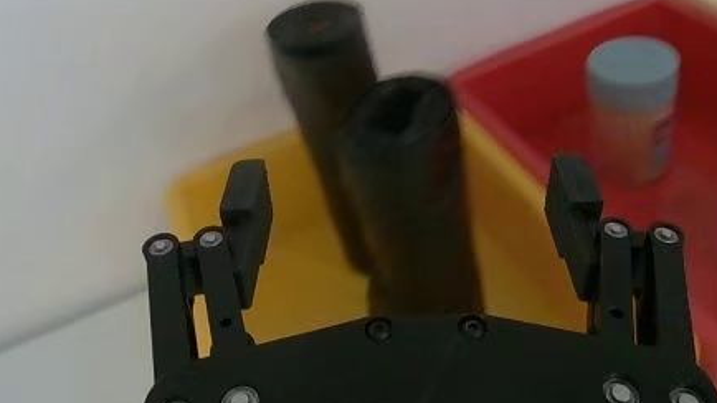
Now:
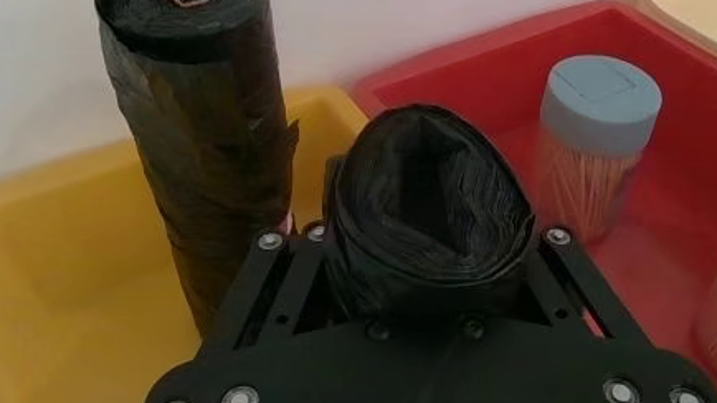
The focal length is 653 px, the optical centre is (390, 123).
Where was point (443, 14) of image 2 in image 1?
[510, 19]
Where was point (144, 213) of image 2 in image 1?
[305, 177]
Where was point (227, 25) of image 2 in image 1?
[337, 37]
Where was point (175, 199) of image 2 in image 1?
[318, 147]
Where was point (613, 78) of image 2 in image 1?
[641, 52]
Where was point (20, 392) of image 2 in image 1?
hidden
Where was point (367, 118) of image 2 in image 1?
[455, 101]
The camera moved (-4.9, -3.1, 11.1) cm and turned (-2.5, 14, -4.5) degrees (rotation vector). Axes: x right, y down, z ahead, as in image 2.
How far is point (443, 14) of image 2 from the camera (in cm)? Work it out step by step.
Match in image 1: (510, 19)
Lens distortion: small
With the camera's turn undone = (510, 19) rotated by (2.5, -14, 4.5) degrees = (358, -5)
Disparity in x = 358 - 443 = -85 px
Pixels from centre = 358 - 390 = -32 px
Depth = (focal length × move right - pixels from centre × move ahead) / disparity = (653 × (-4.9) - (-32) × 11.1) / (-85) = (-3199.7 - (-355.2)) / (-85) = -2844.5 / (-85) = 33.5 cm
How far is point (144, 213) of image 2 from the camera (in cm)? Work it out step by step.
Match in image 1: (305, 177)
Lens distortion: small
With the camera's turn undone = (305, 177) rotated by (2.5, -14, 4.5) degrees = (131, 137)
Disparity in y = 137 - 213 = -76 px
Pixels from centre = 137 - 123 = 14 px
Depth = (focal length × move down - pixels from centre × move ahead) / disparity = (653 × (-3.1) - 14 × 11.1) / (-76) = (-2024.3 - 155.4) / (-76) = -2179.7 / (-76) = 28.7 cm
